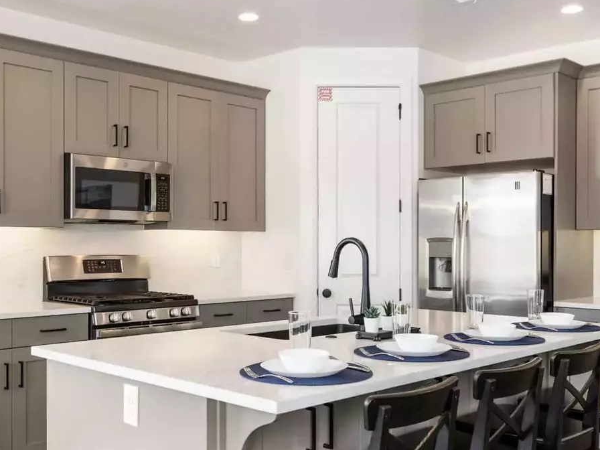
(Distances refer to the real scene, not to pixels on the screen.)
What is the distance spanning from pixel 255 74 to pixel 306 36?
76 cm

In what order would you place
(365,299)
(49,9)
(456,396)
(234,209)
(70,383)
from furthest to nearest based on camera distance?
(234,209), (49,9), (365,299), (70,383), (456,396)

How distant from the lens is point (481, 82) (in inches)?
202

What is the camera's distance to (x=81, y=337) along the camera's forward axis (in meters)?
4.09

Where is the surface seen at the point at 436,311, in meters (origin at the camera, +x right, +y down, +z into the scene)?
(0.71, 0.45, 3.81)

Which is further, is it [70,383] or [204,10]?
[204,10]

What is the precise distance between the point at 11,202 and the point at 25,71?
29.4 inches

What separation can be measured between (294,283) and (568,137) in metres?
2.08

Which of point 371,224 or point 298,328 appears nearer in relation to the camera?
point 298,328

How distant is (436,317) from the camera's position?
3.50 m

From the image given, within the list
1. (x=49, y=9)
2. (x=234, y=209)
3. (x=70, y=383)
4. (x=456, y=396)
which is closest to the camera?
(x=456, y=396)

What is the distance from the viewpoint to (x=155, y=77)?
4.79 m

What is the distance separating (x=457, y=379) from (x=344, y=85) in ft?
12.1

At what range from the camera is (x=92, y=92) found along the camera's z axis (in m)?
4.48

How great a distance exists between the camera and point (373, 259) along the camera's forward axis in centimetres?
517

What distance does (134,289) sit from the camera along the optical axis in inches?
195

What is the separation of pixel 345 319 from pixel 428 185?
77.7 inches

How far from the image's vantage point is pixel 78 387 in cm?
235

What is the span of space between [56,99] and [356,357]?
2.82m

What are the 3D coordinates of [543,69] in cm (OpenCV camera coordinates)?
(157, -99, 480)

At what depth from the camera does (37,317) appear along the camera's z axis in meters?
3.88

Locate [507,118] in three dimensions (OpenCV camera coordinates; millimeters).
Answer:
(1397, -716, 5012)

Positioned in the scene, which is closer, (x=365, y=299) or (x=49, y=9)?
(x=365, y=299)
